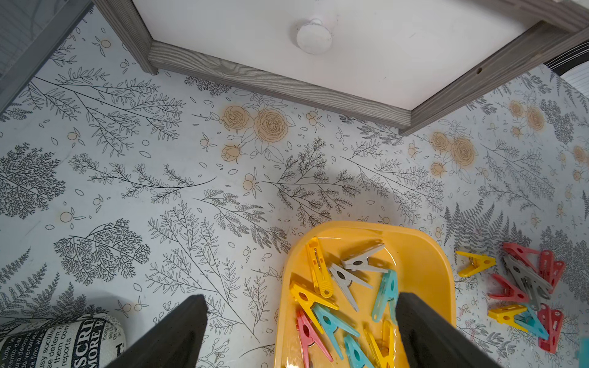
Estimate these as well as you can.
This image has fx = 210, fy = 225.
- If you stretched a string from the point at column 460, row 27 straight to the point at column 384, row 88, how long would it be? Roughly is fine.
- 8 centimetres
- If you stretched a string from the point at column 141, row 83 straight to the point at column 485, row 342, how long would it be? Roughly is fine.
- 49 centimetres
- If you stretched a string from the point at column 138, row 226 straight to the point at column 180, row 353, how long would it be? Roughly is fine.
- 17 centimetres
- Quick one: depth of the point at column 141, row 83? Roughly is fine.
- 22 centimetres
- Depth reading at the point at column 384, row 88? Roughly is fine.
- 23 centimetres
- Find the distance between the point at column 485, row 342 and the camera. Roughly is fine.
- 26 centimetres
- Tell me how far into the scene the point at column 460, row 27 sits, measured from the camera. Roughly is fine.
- 15 centimetres
